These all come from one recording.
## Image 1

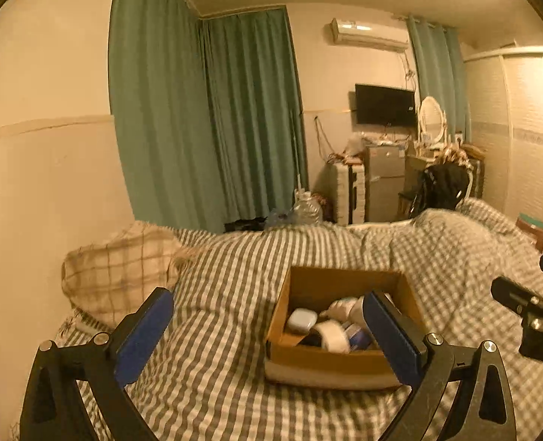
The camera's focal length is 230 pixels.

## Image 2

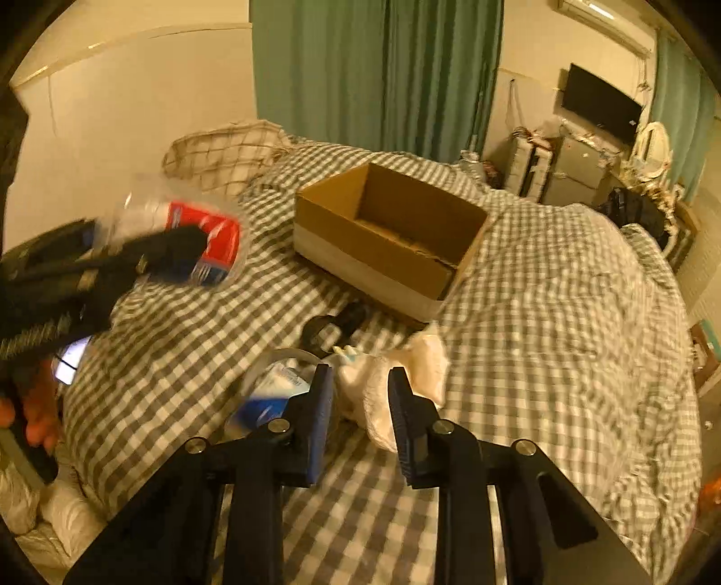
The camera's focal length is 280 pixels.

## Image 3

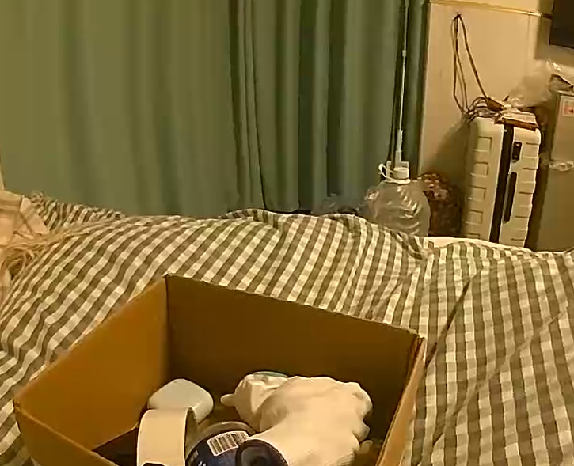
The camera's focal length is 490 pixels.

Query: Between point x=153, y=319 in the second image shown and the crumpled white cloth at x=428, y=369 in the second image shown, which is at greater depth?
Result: I think point x=153, y=319 in the second image shown.
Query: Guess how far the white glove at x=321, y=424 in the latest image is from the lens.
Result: It's 26.9 cm away.
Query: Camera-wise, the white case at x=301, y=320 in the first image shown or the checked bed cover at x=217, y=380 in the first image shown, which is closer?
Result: The checked bed cover is nearer the lens.
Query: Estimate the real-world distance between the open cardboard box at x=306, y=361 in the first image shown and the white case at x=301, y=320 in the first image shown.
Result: Somewhere around 14.7 cm.
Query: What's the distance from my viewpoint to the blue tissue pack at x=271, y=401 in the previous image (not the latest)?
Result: The depth is 16.9 cm.
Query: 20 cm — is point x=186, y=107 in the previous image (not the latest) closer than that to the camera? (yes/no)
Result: No.
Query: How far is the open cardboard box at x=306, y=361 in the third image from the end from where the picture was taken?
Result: That's 23.8 cm.
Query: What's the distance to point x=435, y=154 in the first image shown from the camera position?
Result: Maybe 191.9 cm.
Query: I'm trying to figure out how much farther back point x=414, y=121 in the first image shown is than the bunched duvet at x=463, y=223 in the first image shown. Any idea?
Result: It's 159.2 cm farther away.
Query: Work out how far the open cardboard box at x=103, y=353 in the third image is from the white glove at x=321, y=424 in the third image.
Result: approx 17.2 cm
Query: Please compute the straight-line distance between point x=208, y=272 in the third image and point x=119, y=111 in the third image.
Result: That's roughly 111.1 cm.
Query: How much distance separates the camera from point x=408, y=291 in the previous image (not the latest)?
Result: Close to 31.3 cm.
